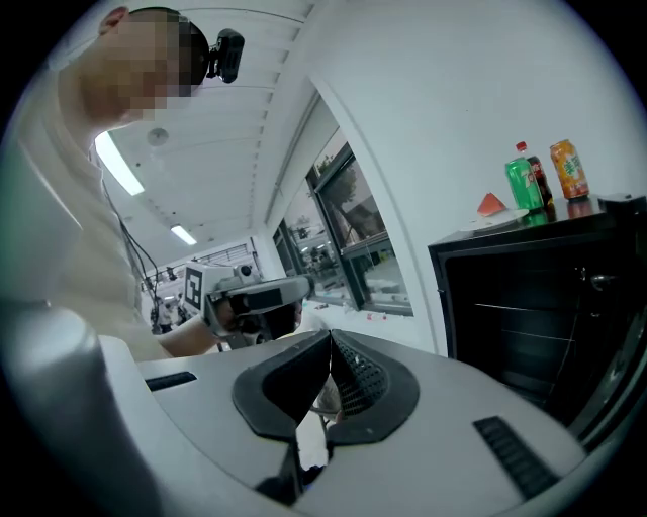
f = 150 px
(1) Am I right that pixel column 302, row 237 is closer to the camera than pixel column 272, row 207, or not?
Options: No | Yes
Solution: Yes
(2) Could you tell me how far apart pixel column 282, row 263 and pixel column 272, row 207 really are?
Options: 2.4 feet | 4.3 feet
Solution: 4.3 feet
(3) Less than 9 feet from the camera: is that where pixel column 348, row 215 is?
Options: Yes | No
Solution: Yes
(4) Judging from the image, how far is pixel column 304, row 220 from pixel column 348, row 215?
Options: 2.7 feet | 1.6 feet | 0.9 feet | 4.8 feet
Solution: 2.7 feet
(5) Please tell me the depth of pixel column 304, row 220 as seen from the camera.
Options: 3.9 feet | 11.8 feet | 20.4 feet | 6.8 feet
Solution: 6.8 feet
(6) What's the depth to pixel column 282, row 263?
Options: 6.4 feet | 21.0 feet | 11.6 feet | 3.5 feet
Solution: 11.6 feet
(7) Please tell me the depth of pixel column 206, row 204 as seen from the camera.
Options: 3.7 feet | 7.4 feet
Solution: 7.4 feet
